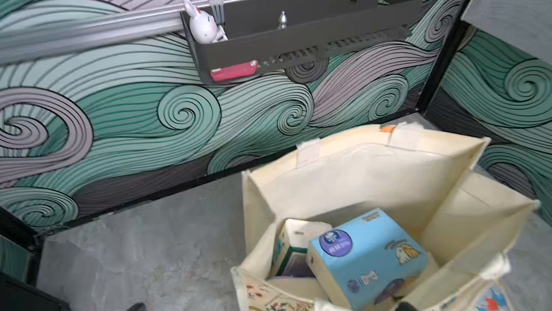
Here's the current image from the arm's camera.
To drag the blue-and-white tissue pack toward the middle of the image, which side of it do you hold, right or left?
=> left
If the robot kept only the right half of the image, would the blue-and-white tissue pack still be visible?
=> yes
